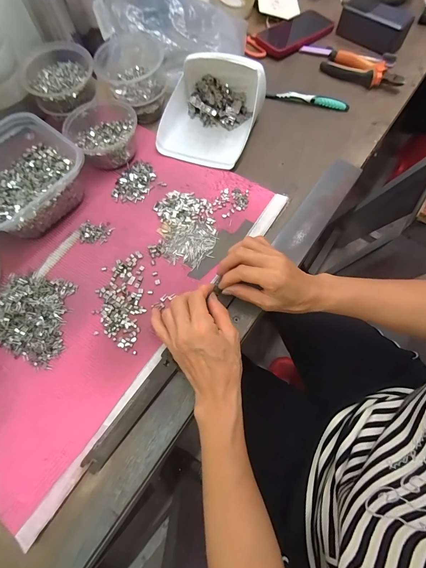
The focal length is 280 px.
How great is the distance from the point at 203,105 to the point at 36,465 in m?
0.585

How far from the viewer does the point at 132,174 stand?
0.459 metres

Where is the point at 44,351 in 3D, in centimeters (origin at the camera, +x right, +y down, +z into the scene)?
(-21.7, 8.6, 36.4)

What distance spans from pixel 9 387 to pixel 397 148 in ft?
5.329

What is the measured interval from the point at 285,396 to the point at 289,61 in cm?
66.9

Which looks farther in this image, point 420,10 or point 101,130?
point 420,10

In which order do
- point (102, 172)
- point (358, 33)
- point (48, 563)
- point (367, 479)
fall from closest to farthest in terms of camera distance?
1. point (367, 479)
2. point (48, 563)
3. point (102, 172)
4. point (358, 33)

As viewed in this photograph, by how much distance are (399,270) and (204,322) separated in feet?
1.580

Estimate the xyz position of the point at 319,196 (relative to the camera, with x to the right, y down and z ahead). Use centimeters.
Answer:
(16.4, -13.6, 44.0)

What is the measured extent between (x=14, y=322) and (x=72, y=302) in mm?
75

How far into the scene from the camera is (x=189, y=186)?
1.496 ft

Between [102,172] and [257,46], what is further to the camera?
[257,46]

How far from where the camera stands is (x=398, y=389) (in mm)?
421

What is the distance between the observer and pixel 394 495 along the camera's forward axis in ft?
0.755

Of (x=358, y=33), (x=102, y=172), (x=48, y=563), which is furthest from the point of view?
(x=358, y=33)

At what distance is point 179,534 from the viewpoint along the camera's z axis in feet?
2.206

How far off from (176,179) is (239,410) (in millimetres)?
354

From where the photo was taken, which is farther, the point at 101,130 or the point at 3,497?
the point at 101,130

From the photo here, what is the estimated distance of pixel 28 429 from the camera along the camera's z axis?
33.4cm

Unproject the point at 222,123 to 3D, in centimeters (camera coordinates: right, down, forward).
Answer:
(1.6, -28.6, 50.1)

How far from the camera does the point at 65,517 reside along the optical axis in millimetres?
308

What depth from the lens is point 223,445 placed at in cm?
28.4

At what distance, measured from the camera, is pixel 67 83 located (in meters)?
0.452
